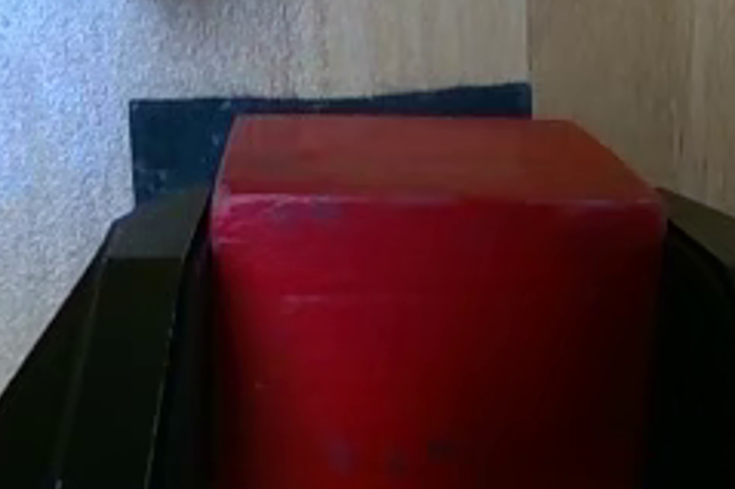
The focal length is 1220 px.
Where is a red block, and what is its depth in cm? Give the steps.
Location: (435, 284)
Edge pixels: (219, 358), (647, 358)
Span in the image = 647 - 219 = 428 px
True span ~ 3.9 cm
Distance = focal length * true span / span in the image = 1220 * 3.9 / 428 = 11.1 cm
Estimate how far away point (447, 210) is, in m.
0.109
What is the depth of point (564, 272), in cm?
11.0
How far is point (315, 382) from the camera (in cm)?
11.2
